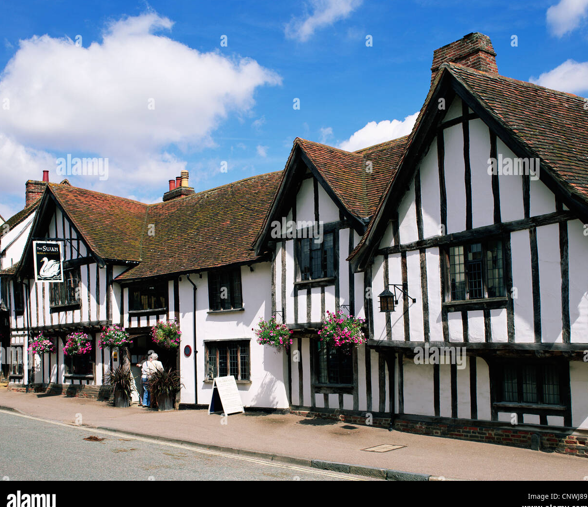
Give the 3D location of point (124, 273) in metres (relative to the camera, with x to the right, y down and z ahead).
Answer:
(-6.26, 0.72, 21.91)

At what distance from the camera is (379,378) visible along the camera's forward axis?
1423cm

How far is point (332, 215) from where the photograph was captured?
15.5m

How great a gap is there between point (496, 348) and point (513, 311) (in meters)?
0.76

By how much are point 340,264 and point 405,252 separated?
2190 mm

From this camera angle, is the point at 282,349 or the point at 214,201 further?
the point at 214,201

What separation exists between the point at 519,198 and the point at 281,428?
25.7ft

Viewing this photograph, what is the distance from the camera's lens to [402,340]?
13.0 metres

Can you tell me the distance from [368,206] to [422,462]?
21.7ft

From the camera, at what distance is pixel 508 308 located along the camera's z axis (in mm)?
11128

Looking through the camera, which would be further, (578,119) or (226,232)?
(226,232)

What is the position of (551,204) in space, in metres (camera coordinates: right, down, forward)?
(4.68, -0.88, 10.76)

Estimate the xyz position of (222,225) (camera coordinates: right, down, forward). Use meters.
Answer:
(-2.45, -0.96, 20.43)

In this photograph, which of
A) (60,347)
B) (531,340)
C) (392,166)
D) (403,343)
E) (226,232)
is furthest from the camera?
(60,347)

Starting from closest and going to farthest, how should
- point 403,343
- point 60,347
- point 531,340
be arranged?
point 531,340, point 403,343, point 60,347

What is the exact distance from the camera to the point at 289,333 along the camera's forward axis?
51.4 feet

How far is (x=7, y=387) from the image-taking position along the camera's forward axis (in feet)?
90.2

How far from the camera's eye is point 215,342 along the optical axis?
61.3 feet

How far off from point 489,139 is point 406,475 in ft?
21.9

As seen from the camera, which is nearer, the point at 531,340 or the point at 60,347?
the point at 531,340

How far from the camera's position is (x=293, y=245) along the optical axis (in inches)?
639

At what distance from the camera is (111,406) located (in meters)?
20.0

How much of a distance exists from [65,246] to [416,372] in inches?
624
